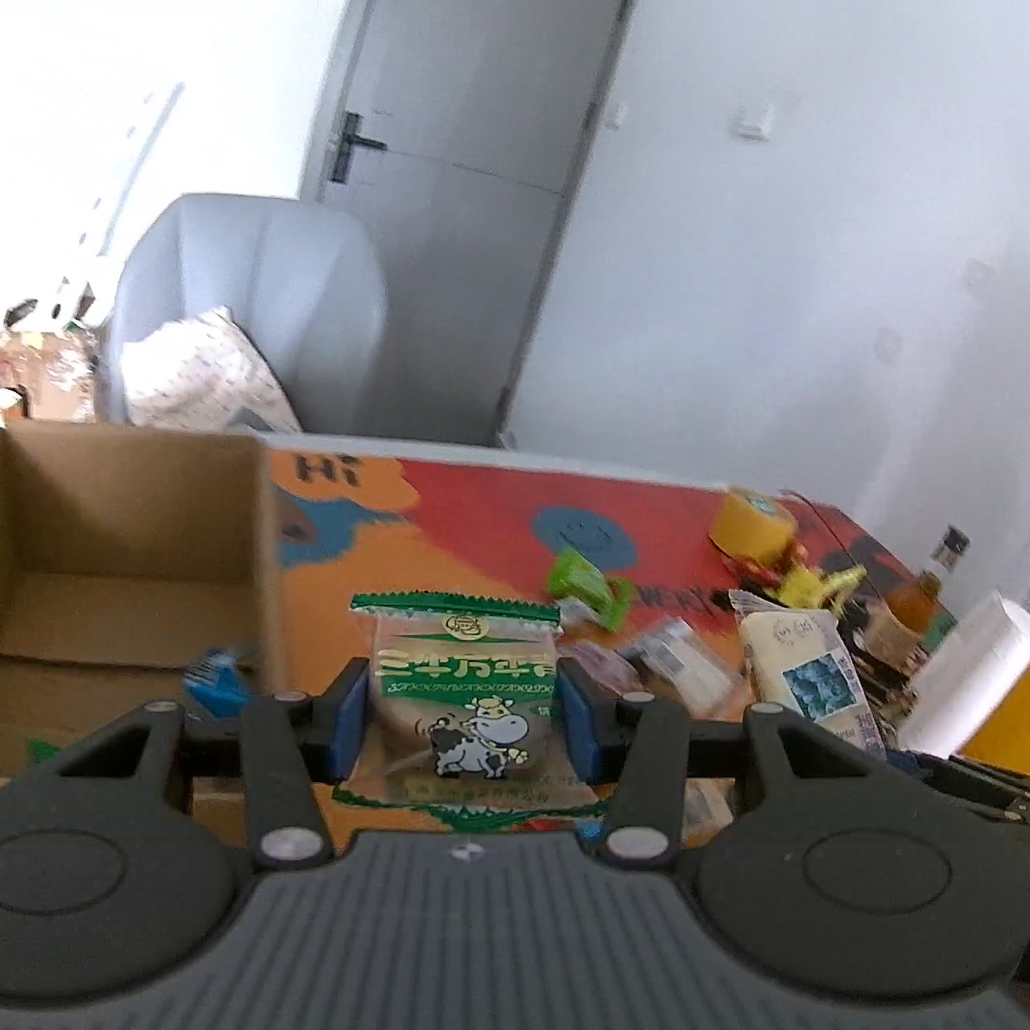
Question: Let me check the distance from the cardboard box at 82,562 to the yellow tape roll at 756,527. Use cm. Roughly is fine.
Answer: 54

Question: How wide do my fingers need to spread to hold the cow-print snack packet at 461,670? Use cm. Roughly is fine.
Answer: 4

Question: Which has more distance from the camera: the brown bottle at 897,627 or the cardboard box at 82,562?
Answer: brown bottle

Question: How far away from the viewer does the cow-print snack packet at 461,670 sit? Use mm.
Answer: 134

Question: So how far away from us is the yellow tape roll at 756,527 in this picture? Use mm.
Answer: 504

